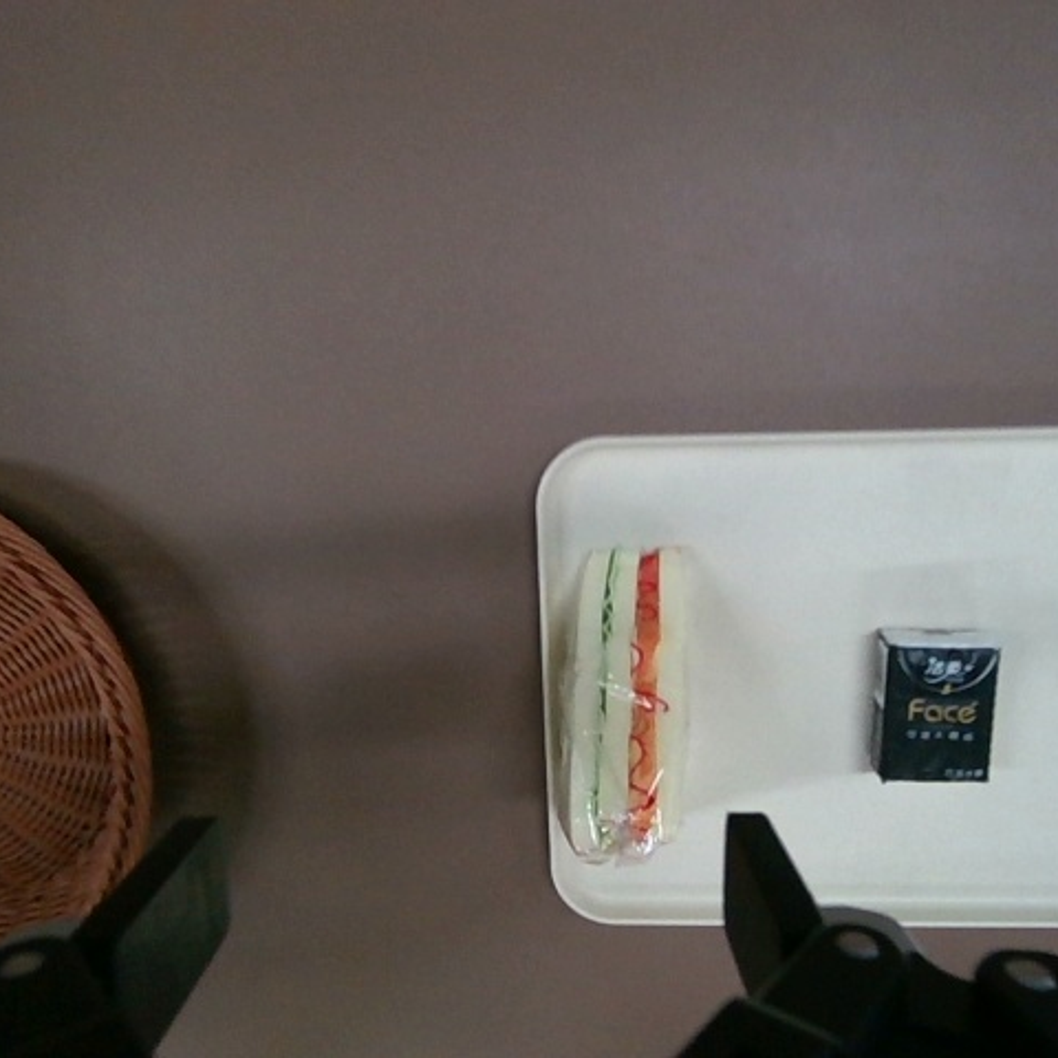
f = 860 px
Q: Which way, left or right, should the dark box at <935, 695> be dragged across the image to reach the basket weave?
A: left
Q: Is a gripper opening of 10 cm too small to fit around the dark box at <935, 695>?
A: no
